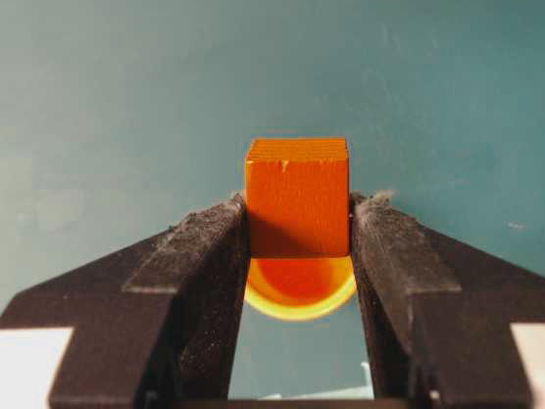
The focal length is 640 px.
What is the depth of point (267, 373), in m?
0.314
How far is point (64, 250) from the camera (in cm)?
33.1
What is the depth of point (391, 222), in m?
0.125
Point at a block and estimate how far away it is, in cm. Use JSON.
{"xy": [297, 178], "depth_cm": 14.8}
